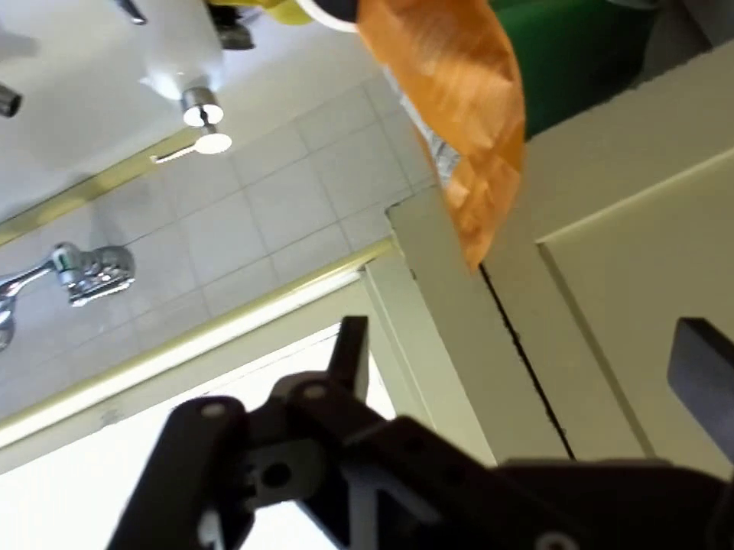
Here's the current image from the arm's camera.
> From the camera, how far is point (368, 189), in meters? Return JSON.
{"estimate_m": 0.765}
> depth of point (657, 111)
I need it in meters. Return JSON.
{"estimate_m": 0.384}
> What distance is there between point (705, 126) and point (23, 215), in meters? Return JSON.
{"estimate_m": 0.890}
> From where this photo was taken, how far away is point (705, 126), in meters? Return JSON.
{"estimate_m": 0.374}
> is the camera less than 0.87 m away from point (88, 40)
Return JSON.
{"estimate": true}
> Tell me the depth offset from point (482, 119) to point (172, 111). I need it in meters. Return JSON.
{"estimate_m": 0.485}
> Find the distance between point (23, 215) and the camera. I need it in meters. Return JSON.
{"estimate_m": 0.870}
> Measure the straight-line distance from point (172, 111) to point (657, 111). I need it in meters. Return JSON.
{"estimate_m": 0.618}
